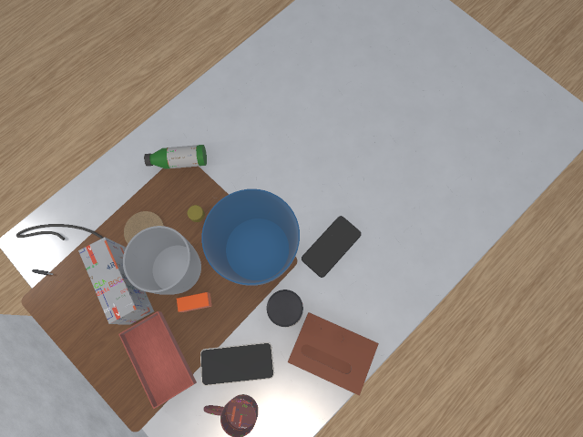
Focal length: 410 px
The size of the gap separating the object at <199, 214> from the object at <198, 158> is 0.10 metres.
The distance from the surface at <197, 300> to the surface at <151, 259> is 0.15 metres.
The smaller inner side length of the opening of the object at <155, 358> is 0.09 metres.
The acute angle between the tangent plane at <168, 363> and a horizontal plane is 0 deg.
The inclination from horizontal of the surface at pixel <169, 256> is 0 deg.
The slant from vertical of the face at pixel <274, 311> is 89 deg.
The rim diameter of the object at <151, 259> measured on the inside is 0.13 metres.
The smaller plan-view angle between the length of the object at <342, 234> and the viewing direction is 46 deg.
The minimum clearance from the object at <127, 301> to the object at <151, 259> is 0.02 metres.
